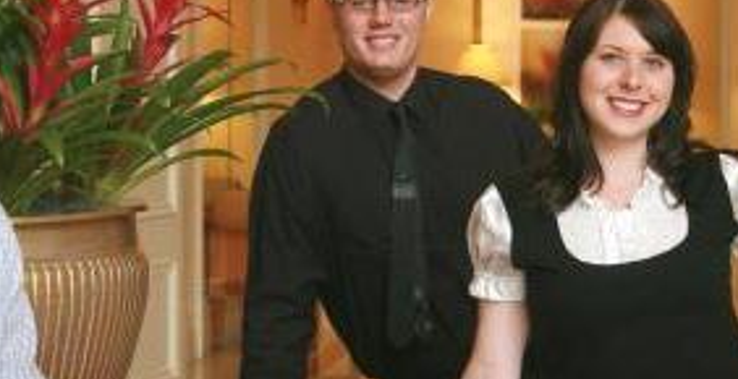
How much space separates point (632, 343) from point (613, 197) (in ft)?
0.65

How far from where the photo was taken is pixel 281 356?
3.17 meters

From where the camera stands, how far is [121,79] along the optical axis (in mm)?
2842

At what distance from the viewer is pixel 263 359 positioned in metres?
3.16

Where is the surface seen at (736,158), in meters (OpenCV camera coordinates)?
(0.49, -0.04, 2.76)

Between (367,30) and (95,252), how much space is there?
74cm

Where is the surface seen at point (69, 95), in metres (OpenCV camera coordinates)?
(-0.41, -0.13, 2.86)

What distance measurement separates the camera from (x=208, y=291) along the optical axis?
1061cm

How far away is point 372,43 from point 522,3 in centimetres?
979

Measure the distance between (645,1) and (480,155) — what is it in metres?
0.84

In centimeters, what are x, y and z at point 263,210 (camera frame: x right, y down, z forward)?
(-17, 3, 336)

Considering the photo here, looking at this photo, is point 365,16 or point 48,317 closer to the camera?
point 48,317

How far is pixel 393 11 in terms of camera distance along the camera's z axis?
10.8 feet

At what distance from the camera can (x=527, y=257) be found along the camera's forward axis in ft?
8.55

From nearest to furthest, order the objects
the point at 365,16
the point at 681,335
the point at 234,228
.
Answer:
the point at 681,335
the point at 365,16
the point at 234,228

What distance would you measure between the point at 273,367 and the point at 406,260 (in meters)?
0.32

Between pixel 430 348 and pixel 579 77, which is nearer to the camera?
pixel 579 77

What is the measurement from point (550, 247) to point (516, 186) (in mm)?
117

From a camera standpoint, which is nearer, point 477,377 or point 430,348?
point 477,377

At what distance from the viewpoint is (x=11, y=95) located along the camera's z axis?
275 cm

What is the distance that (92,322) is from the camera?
2.71 meters

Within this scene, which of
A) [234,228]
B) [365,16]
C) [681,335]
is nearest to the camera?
[681,335]

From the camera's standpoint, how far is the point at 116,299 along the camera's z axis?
9.04ft
